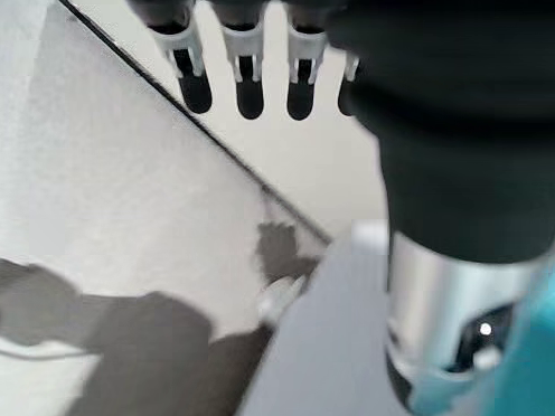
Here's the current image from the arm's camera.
Input: Estimate the distance between the camera and the spot at pixel column 52, row 301. Use mm.
Output: Estimated at 501 mm.
Input: Estimate the distance between the camera and the spot at pixel column 149, row 336. Use mm.
Output: Estimated at 552 mm.
Input: Estimate the distance between the camera and the spot at pixel column 210, row 283. Use mm.
Output: Estimated at 617 mm.
